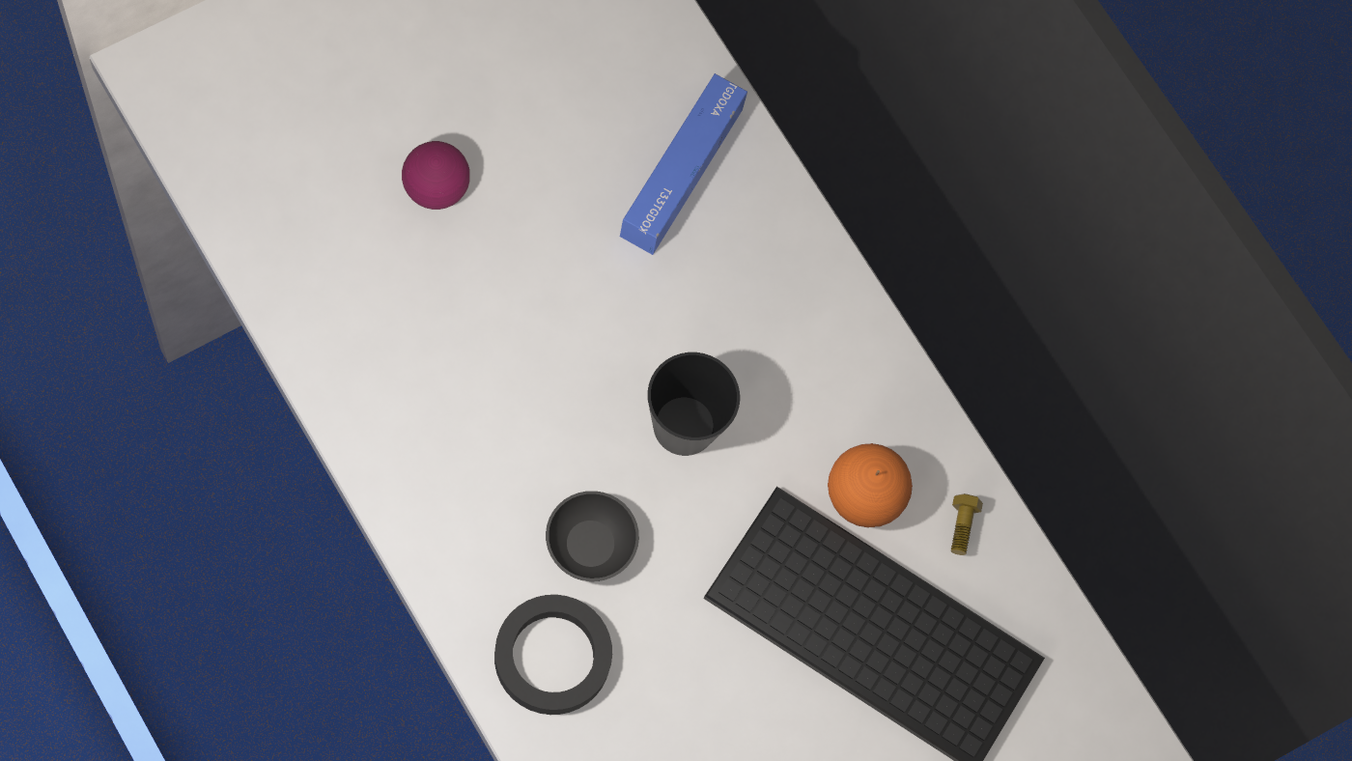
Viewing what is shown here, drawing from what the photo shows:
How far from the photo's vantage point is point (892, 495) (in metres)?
2.378

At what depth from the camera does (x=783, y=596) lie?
94.05 inches

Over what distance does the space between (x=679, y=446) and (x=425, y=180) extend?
1.171 feet

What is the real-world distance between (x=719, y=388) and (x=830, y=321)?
0.158 meters

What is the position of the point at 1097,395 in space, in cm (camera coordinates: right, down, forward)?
(44.6, 1.6, 268.2)

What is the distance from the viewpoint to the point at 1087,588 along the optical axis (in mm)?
2986

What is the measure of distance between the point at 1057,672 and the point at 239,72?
99.6 centimetres

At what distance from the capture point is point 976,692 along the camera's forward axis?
7.797ft

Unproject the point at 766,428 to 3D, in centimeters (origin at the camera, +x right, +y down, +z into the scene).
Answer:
(8.8, 4.6, 245.9)

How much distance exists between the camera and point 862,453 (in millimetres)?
2389

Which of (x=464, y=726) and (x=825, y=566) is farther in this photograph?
(x=464, y=726)

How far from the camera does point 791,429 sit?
8.073 ft

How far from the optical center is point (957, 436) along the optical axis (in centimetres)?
247.4

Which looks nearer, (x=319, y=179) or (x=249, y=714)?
(x=319, y=179)

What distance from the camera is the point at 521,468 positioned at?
2422mm

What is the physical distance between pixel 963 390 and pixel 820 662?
737mm

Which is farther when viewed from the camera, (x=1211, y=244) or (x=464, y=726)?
(x=464, y=726)
